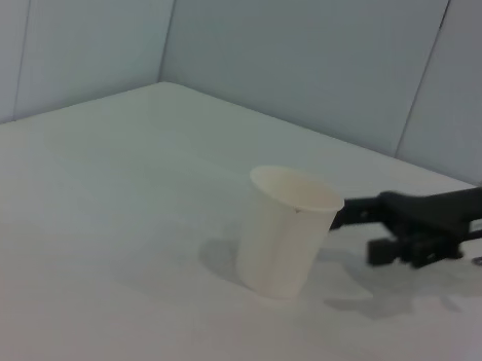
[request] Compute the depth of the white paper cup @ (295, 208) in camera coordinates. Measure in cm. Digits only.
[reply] 43.0
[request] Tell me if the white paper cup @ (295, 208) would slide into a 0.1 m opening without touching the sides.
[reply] Yes.
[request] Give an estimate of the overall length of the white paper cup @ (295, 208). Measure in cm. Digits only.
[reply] 9.8
